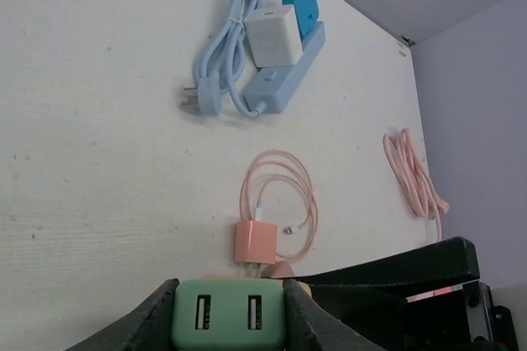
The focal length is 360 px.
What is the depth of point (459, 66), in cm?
76.1
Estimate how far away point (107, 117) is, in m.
0.310
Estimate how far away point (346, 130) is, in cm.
55.8
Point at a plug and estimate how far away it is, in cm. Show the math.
Pixel: (226, 321)
Opposite edges: (172, 325), (284, 325)
Span in pixels = 284 - 172 = 112 px
True span: about 3.7 cm
Distance = focal length * true span / span in pixels = 360 * 3.7 / 112 = 11.9 cm
